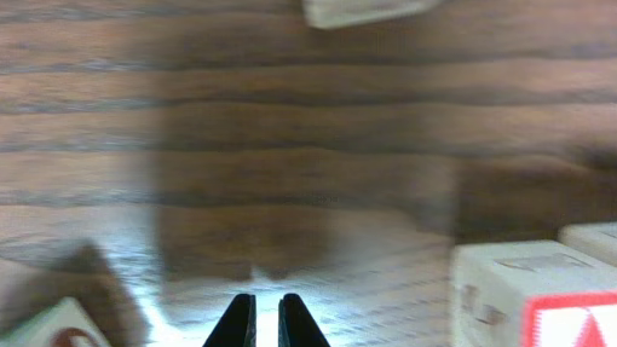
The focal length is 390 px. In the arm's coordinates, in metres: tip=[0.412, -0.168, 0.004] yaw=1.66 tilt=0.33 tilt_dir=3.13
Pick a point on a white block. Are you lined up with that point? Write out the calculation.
White block: at (615, 241)
Where the gripper would land: (259, 291)
Error right in the picture ≈ 0.084 m
Error up in the picture ≈ 0.019 m
Picture right, in the arm's axes = (cos(yaw), sin(yaw)) = (cos(1.66), sin(1.66)) = (-0.089, 0.996)
Picture up, in the arm's axes = (-sin(yaw), cos(yaw)) = (-0.996, -0.089)
Move = error right * picture right + error up * picture up = 0.084 * (-0.089, 0.996) + 0.019 * (-0.996, -0.089) = (-0.026, 0.082) m
Goal = tip + move = (0.412, -0.168) + (-0.026, 0.082) = (0.386, -0.086) m
Length of the move = sqrt((-0.026)^2 + 0.082^2) = 0.086 m
Lined up (within 0.02 m)? 0.086 >= 0.02, so no
